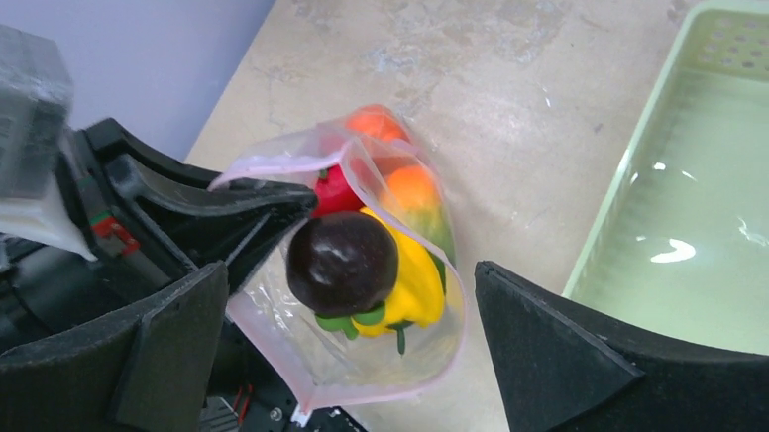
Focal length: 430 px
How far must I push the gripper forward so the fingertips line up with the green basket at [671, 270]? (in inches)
~4.5 in.
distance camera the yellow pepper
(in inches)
~11.0 in.
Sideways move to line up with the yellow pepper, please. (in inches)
Right: 1.6 in.
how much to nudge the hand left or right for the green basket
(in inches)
Right: 10.3 in.
